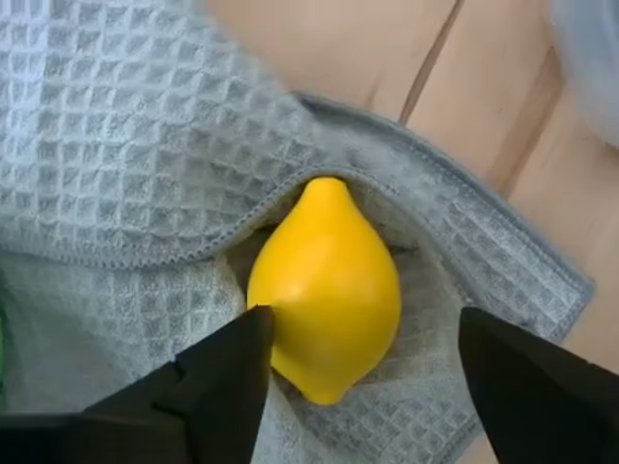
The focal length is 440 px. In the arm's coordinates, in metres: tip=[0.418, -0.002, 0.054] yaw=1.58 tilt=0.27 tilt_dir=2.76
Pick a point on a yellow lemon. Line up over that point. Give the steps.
Yellow lemon: pixel (323, 293)
Spot straight below the gripper: (360, 314)
Error right in the image ≈ -0.010 m
Error up in the image ≈ 0.006 m
Image right, in the arm's axes = (cos(yaw), sin(yaw)) = (cos(1.58), sin(1.58)) = (-0.009, 1.000)
Image up, in the arm's axes = (-sin(yaw), cos(yaw)) = (-1.000, -0.009)
Move = error right × image right + error up × image up = -0.010 × (-0.009, 1.000) + 0.006 × (-1.000, -0.009) = (-0.006, -0.010) m
Goal = tip + move = (0.418, -0.002) + (-0.006, -0.010) = (0.412, -0.012) m
Distance to move = √((-0.006)² + (-0.010)²) = 0.012 m
Lined up before the move (within 0.02 m)? 0.012 < 0.02, so yes
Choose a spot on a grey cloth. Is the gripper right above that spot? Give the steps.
Grey cloth: pixel (92, 136)
Spot straight below the gripper: (360, 314)
Error right in the image ≈ -0.071 m
Error up in the image ≈ 0.049 m
Image right, in the arm's axes = (cos(yaw), sin(yaw)) = (cos(1.58), sin(1.58)) = (-0.009, 1.000)
Image up, in the arm's axes = (-sin(yaw), cos(yaw)) = (-1.000, -0.009)
Move = error right × image right + error up × image up = -0.071 × (-0.009, 1.000) + 0.049 × (-1.000, -0.009) = (-0.048, -0.071) m
Goal = tip + move = (0.418, -0.002) + (-0.048, -0.071) = (0.370, -0.073) m
Distance to move = √((-0.048)² + (-0.071)²) = 0.086 m
Lined up (within 0.02 m)? 0.086 ≥ 0.02, so no
